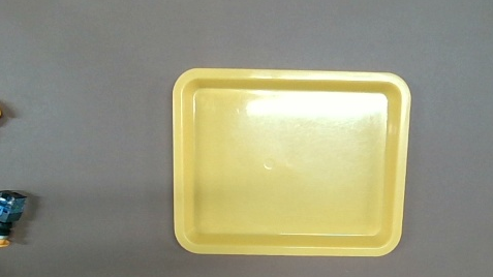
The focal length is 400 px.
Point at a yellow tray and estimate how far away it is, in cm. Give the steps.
Pixel: (289, 158)
Endpoints: (174, 160), (405, 165)
Size in pixels = sqrt((405 - 174)^2 + (165 - 160)^2) = 231 px
True size: about 33.2 cm
Distance = focal length * true size / size in pixels = 400 * 33.2 / 231 = 57.5 cm
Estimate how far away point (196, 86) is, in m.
0.57
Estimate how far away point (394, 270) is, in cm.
61.6
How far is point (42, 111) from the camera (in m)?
0.58
